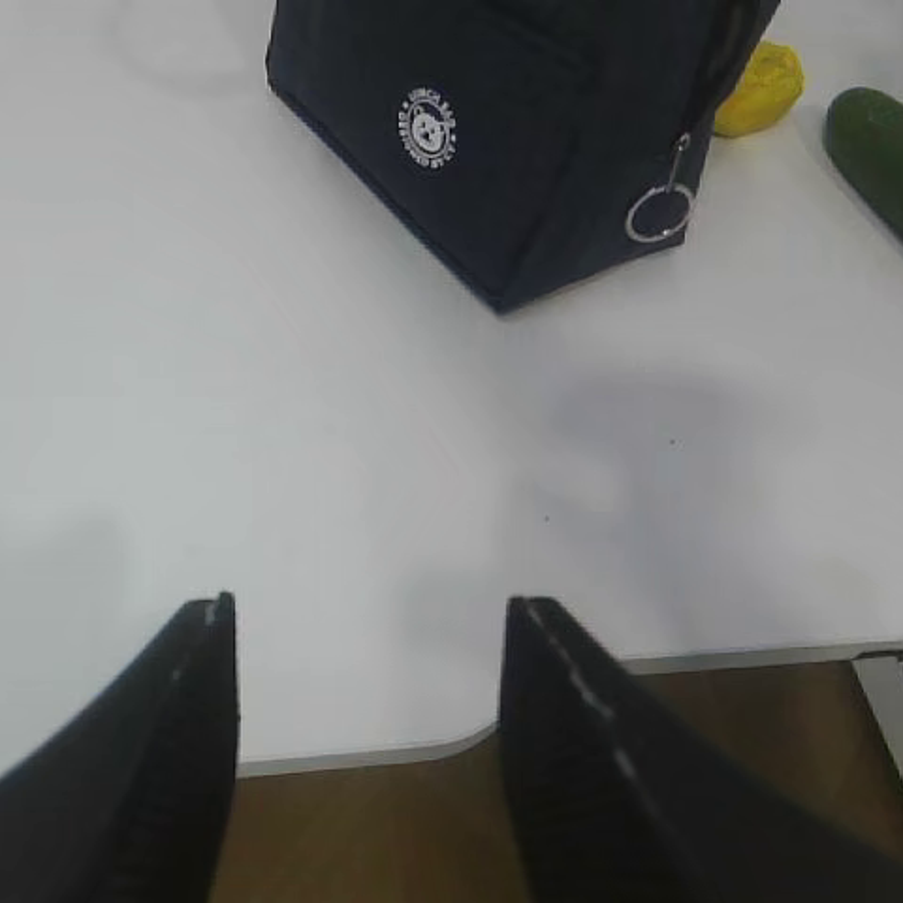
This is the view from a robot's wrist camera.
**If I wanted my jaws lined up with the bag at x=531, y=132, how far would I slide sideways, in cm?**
6.4 cm to the right

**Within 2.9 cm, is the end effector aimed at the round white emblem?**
no

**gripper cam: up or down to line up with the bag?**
up

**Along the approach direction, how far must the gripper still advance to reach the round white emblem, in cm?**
about 31.2 cm

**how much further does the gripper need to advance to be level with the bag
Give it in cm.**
about 27.1 cm

